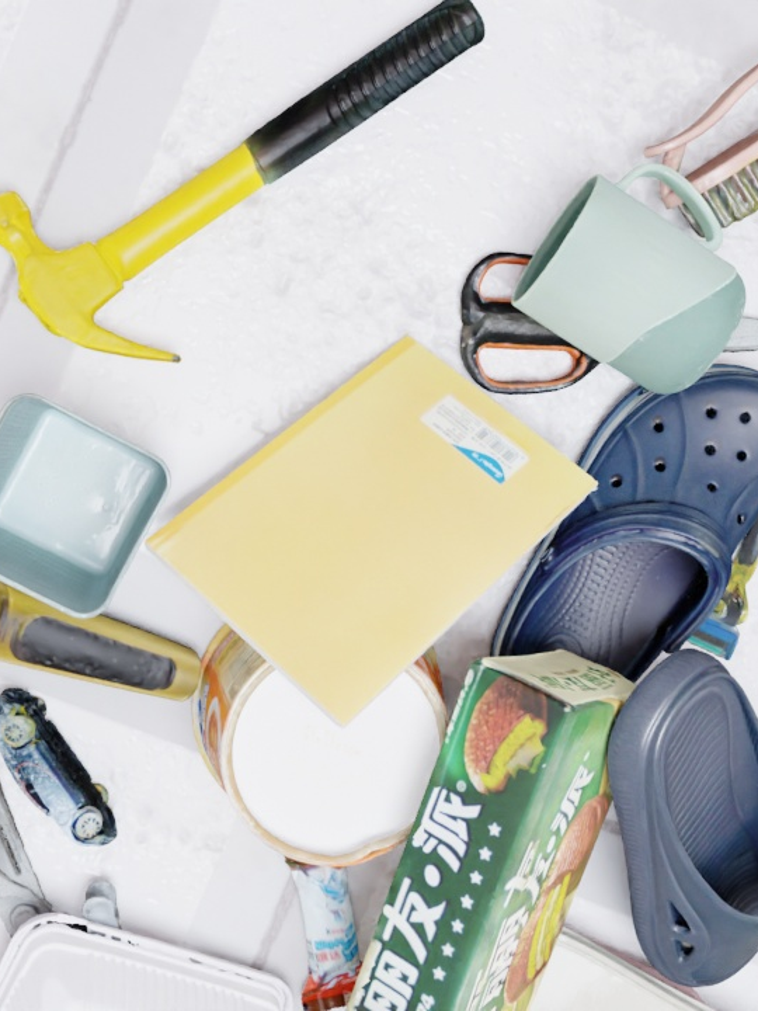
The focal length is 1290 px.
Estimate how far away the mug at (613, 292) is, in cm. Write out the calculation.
Edges: (556, 221), (731, 338)
Physical size ≈ 11.7 cm
Size in the image = √((731 - 556)² + (338 - 221)²) = 211 px
Depth = focal length · physical size / size in the image = 1290 · 11.7 / 211 = 71.5 cm
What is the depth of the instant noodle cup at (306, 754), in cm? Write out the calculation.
Edges: (195, 717), (447, 717)
Physical size ≈ 13.9 cm
Size in the image = 447 - 195 = 252 px
Depth = focal length · physical size / size in the image = 1290 · 13.9 / 252 = 71.2 cm
